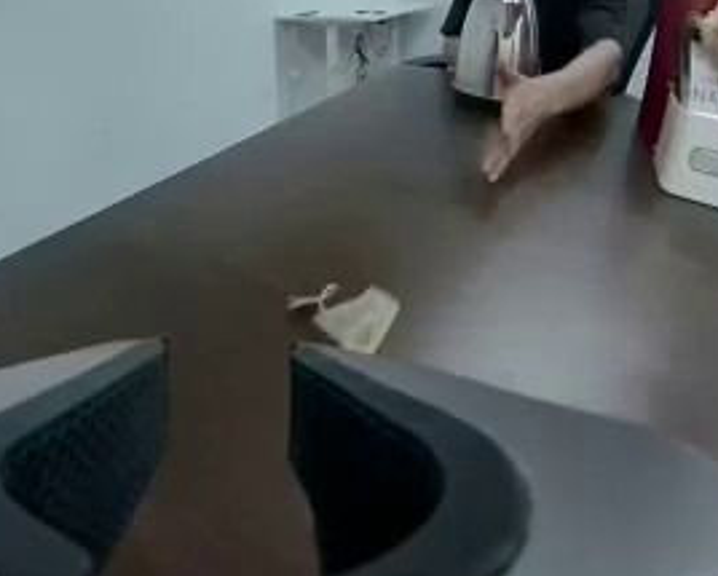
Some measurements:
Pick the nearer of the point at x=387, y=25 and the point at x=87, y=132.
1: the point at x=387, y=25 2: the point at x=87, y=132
2
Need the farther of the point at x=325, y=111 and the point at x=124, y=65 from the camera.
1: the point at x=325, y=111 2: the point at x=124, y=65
2
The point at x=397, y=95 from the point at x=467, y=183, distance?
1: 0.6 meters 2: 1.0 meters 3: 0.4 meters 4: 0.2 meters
3
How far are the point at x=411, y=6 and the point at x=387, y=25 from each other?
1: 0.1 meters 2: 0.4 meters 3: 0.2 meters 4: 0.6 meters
2
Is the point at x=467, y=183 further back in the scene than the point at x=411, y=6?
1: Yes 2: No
2
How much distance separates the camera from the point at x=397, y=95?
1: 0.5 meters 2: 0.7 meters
2
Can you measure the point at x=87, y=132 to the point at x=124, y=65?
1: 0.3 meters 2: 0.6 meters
1
